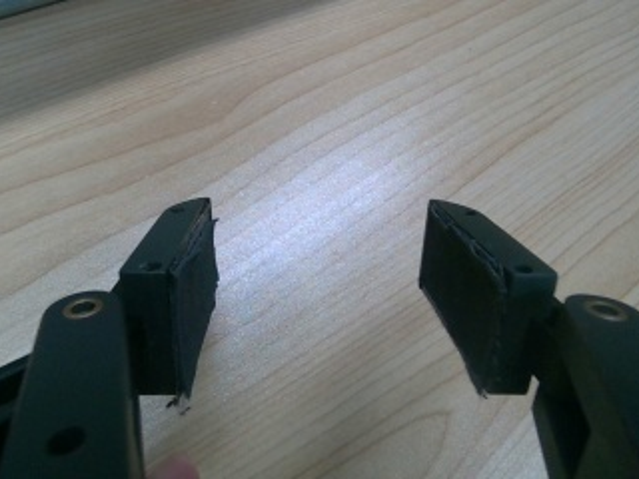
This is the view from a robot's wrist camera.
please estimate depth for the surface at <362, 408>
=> ~126 millimetres.
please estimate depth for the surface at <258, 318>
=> ~129 millimetres.
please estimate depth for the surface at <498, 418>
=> ~134 millimetres.
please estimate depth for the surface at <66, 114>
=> ~142 millimetres.
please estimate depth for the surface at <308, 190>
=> ~151 millimetres.
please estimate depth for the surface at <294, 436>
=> ~118 millimetres.
